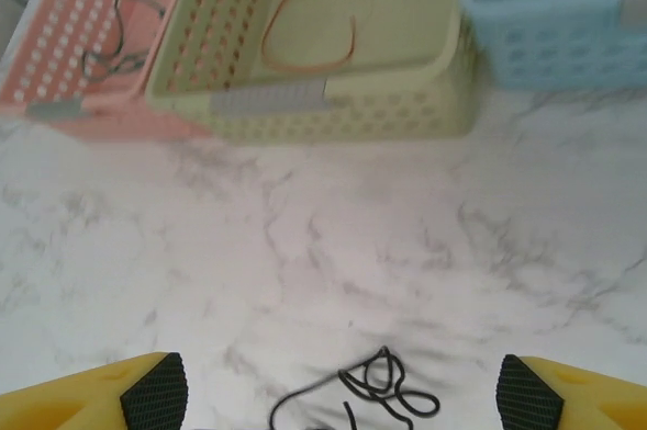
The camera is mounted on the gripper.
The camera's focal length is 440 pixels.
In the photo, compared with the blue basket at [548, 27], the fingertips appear lower.
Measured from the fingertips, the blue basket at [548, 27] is 18.1 centimeters away.
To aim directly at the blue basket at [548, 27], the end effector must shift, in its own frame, up.
